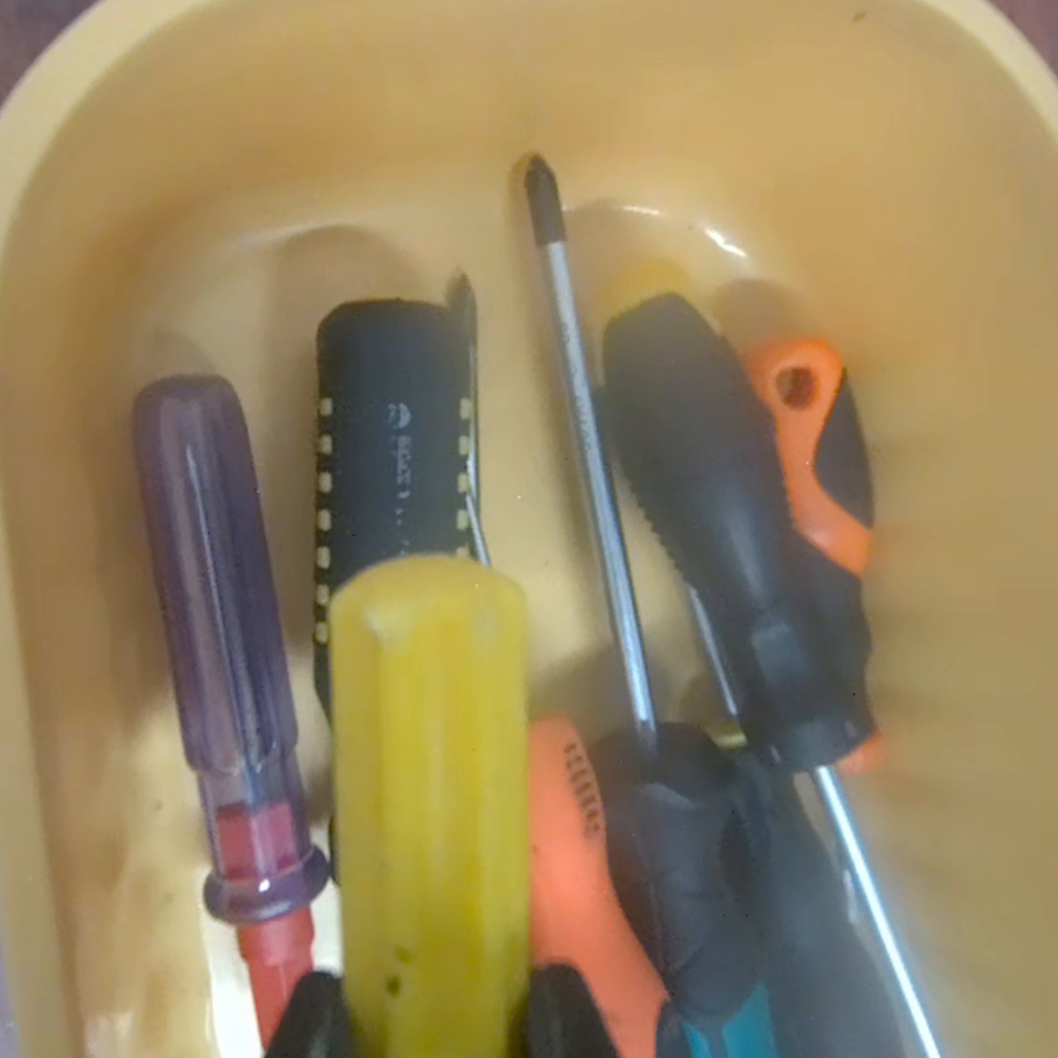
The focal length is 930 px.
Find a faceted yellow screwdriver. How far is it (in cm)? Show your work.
Location: (468, 839)
Endpoints: (344, 916), (528, 911)
Size in pixels = √((528 − 344)² + (916 − 911)²) = 184 px
True size ≈ 1.4 cm
Distance = focal length × true size / size in pixels = 930 × 1.4 / 184 = 7.1 cm
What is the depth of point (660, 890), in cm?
16.0
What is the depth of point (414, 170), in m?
0.168
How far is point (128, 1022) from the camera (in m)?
0.142
